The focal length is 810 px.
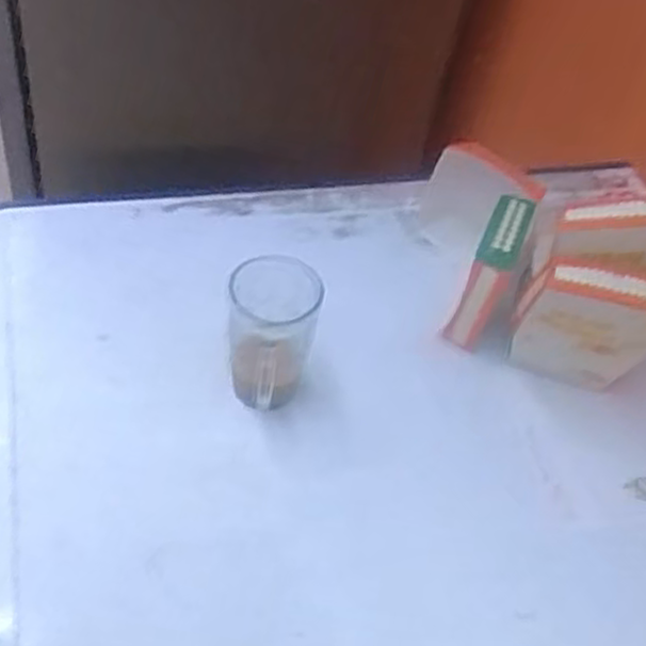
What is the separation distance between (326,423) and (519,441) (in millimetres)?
172

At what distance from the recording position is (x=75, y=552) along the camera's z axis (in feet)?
1.953

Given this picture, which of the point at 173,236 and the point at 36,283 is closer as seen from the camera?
the point at 36,283

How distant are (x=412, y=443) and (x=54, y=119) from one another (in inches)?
39.46

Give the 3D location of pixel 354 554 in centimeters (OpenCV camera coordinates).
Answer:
(2.5, 18.5, 63.6)

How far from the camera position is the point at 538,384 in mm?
783

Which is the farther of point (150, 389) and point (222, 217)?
point (222, 217)

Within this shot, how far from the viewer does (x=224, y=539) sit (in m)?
0.623

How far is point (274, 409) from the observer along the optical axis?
716 millimetres

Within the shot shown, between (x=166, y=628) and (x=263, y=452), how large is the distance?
177 mm

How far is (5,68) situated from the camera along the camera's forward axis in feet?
4.814

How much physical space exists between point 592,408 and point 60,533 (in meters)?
0.493

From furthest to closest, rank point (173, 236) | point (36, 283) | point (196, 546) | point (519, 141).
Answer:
point (519, 141) > point (173, 236) > point (36, 283) > point (196, 546)

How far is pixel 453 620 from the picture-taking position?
615mm

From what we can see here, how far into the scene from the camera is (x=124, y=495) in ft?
2.097

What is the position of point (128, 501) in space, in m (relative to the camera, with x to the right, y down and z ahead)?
(-0.159, 0.145, 0.636)

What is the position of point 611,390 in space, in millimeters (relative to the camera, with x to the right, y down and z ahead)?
(273, 67, 802)

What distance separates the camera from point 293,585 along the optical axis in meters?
0.608

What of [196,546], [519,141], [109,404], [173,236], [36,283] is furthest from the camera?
[519,141]

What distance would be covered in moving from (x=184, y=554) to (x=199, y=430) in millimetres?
125

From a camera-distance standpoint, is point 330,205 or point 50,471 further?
point 330,205

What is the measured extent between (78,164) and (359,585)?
104.2 centimetres

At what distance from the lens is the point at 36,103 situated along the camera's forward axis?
1494 millimetres
